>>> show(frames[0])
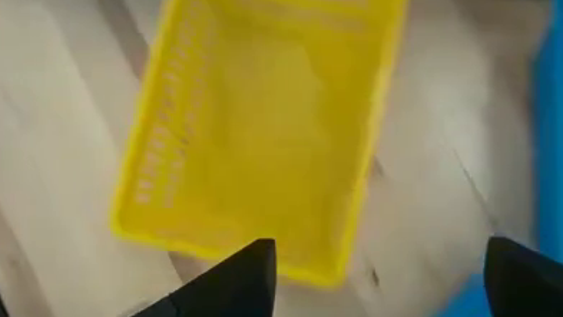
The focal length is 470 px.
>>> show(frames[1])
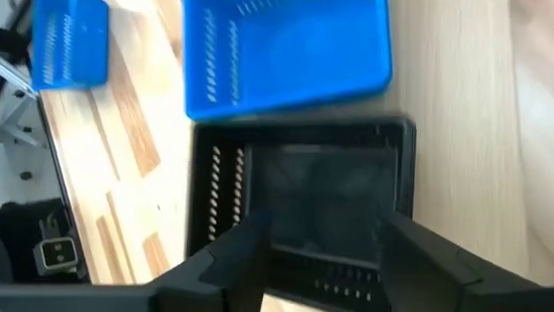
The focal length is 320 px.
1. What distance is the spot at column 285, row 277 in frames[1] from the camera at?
about 9.1 inches
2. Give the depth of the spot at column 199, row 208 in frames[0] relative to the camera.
about 11.0 inches
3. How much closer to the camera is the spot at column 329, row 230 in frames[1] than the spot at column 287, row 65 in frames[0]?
1.5 inches
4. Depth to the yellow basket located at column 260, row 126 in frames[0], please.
about 11.1 inches
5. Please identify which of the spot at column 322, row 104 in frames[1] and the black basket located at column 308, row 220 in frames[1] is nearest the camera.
the spot at column 322, row 104 in frames[1]
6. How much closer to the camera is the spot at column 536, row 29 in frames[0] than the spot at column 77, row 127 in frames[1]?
11.0 inches
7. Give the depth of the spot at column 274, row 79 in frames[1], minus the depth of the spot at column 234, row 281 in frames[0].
8.0 inches
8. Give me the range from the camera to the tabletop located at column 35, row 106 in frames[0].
about 12.0 inches
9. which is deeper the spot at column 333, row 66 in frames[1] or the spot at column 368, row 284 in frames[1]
the spot at column 333, row 66 in frames[1]
